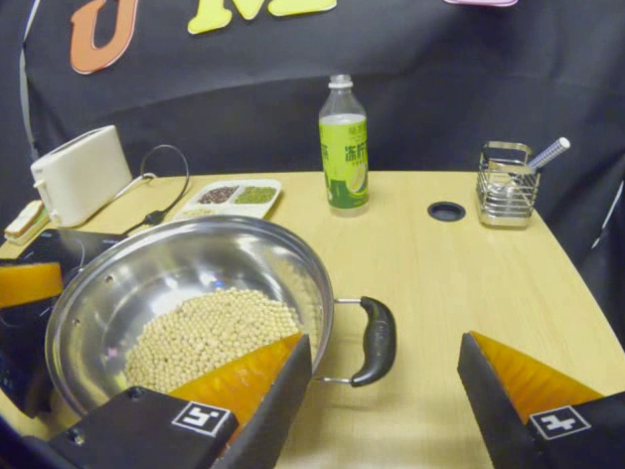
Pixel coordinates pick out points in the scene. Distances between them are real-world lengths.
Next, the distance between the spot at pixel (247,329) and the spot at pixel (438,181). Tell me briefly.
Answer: It's about 42 centimeters.
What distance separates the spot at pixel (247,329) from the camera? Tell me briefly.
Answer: Looks like 29 centimeters.
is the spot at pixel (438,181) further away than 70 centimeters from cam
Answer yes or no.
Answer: No
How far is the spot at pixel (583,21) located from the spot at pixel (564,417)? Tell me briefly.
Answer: Estimated: 83 centimeters.
